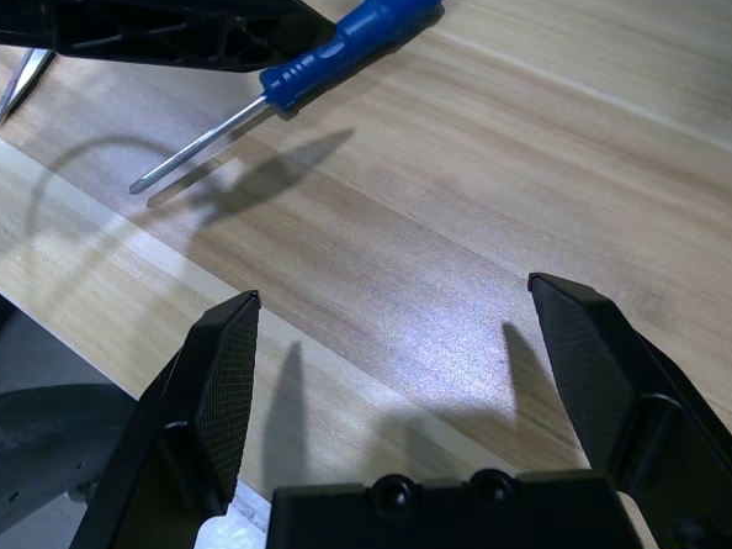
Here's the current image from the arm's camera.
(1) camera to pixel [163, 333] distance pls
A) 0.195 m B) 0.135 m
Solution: A
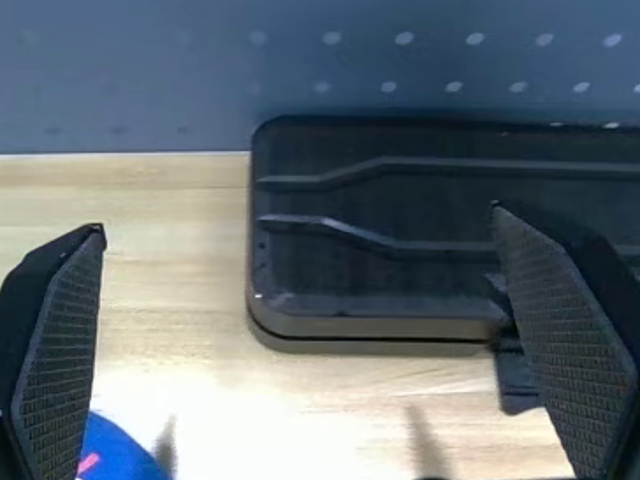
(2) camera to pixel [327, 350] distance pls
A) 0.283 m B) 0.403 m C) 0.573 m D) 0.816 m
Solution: A
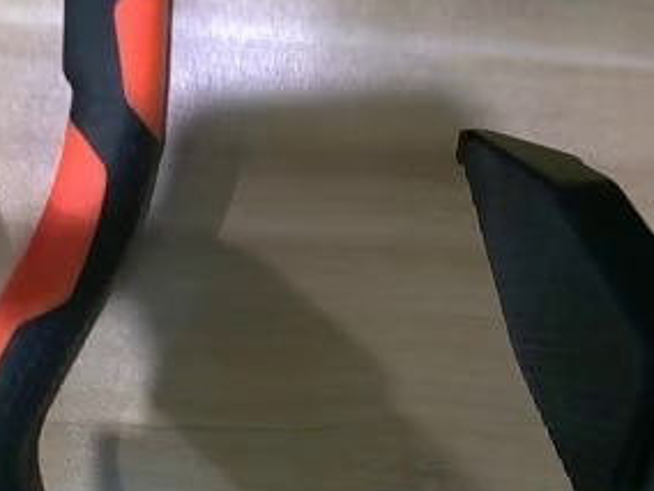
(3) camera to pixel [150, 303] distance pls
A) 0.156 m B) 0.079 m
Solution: A
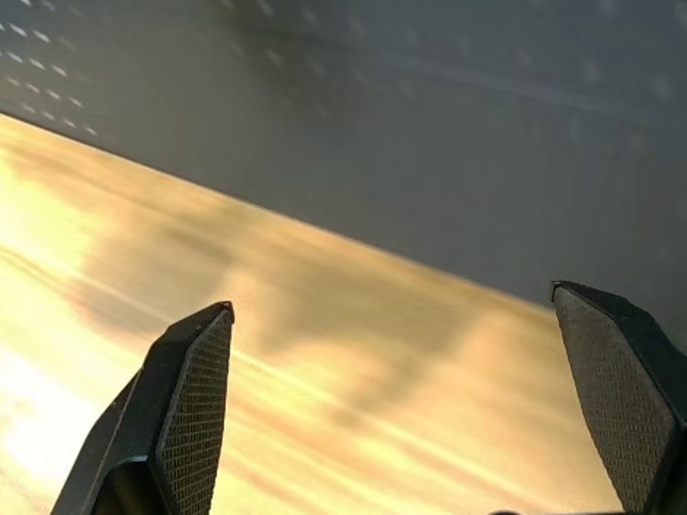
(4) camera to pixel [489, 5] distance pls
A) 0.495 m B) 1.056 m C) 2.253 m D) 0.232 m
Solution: D
